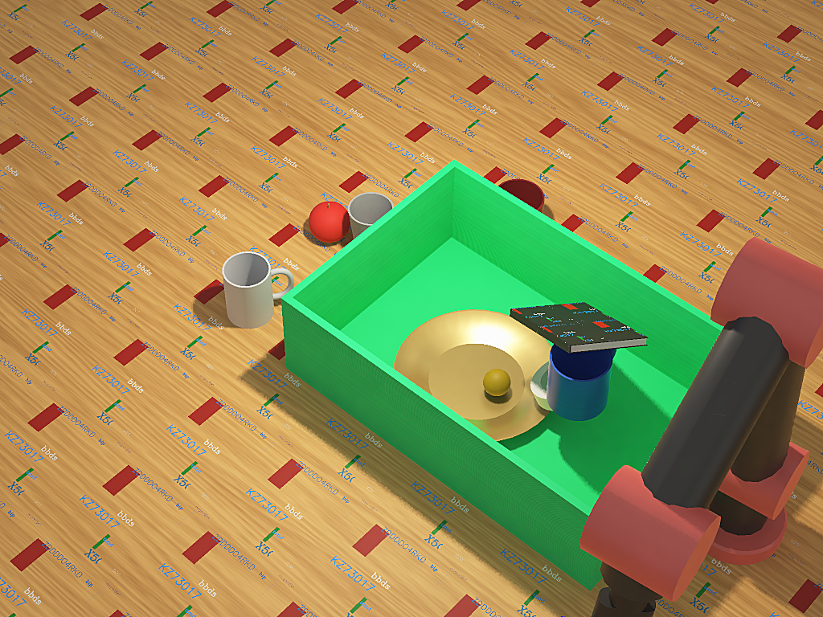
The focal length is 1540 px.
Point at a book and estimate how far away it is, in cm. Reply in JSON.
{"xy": [578, 327], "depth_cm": 223.4}
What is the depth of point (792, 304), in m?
1.68
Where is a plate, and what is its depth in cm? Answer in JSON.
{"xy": [464, 361], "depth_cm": 244.1}
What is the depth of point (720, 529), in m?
2.21
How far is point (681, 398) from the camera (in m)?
2.40
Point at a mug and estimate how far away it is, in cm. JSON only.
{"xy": [575, 392], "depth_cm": 221.0}
